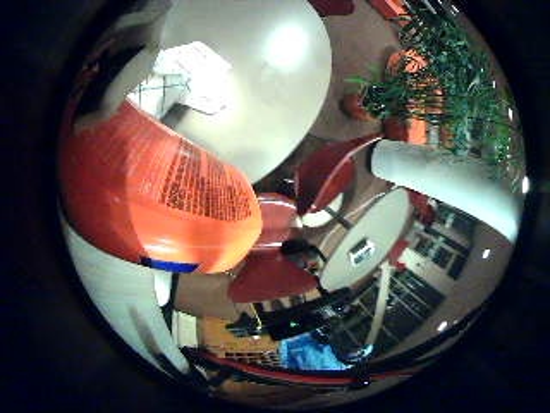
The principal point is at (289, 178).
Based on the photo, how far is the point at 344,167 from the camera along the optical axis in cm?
98.4

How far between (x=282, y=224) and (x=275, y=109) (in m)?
0.737

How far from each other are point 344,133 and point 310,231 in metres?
1.307

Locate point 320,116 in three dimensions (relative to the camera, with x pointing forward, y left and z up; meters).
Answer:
(1.249, -0.287, 0.564)

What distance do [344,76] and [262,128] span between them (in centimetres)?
154.5

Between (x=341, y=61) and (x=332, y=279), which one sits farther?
(x=341, y=61)

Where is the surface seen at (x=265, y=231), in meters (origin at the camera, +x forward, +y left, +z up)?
(0.805, 0.180, -0.401)

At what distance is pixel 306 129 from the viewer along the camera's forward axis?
0.365 metres

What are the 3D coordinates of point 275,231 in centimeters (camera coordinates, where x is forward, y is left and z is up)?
(83.0, 11.4, -41.1)

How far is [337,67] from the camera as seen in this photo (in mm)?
1201

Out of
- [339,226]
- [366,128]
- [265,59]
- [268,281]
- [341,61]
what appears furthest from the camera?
[339,226]

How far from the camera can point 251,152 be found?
0.329 meters

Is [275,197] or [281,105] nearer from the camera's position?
[281,105]

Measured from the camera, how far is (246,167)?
0.332 metres

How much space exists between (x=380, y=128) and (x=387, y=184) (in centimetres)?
108.4

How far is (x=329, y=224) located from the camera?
171.6 cm

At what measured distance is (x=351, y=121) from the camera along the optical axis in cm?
140.6

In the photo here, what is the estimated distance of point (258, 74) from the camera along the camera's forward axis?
0.285 meters

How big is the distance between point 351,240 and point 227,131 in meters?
0.756

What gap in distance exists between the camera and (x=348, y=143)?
0.560 metres

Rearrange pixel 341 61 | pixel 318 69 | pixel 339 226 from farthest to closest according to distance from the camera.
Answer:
pixel 339 226 > pixel 341 61 > pixel 318 69

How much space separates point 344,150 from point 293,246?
1.272 m
